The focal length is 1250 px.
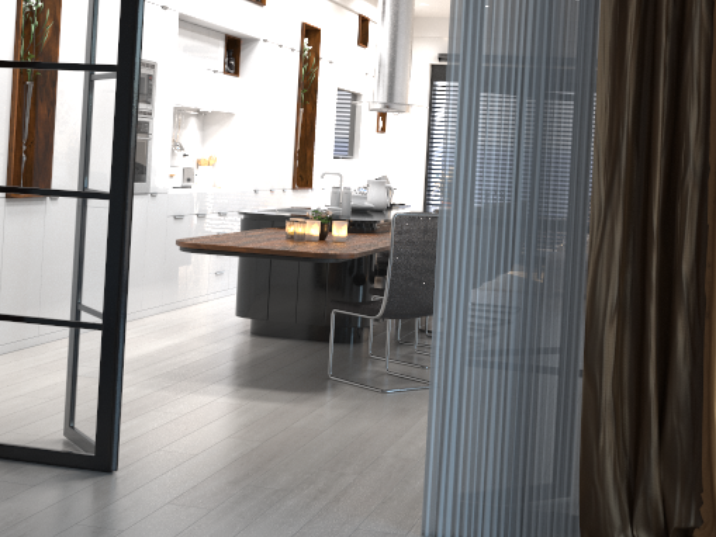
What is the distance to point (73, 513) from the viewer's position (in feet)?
14.7

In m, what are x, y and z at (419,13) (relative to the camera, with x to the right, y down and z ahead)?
(0.85, -3.49, 16.81)

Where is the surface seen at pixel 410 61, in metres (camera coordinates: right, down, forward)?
(0.48, -1.92, 11.45)

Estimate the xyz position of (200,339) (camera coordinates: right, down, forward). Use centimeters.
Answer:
(-109, 48, 868)

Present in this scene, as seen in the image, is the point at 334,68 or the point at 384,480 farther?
the point at 334,68

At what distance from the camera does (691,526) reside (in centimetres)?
412

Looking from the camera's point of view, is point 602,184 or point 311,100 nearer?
point 602,184

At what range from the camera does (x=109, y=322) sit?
5011mm

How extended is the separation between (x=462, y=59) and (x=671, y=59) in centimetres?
71

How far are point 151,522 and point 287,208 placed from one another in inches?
217

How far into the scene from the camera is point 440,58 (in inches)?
677

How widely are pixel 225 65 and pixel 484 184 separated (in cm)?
748

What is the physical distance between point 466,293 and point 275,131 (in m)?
8.11

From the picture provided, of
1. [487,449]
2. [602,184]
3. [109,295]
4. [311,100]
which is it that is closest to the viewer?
[602,184]

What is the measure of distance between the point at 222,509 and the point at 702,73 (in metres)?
2.30

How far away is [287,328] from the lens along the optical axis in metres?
8.95

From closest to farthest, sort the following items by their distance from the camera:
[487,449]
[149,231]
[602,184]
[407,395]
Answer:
[602,184] → [487,449] → [407,395] → [149,231]

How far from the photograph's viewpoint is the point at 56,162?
504cm

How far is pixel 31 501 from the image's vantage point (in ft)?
15.1

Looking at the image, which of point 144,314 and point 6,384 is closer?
point 6,384

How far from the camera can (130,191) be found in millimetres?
4948

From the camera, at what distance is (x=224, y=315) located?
10007 millimetres

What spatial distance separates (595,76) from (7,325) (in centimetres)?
258
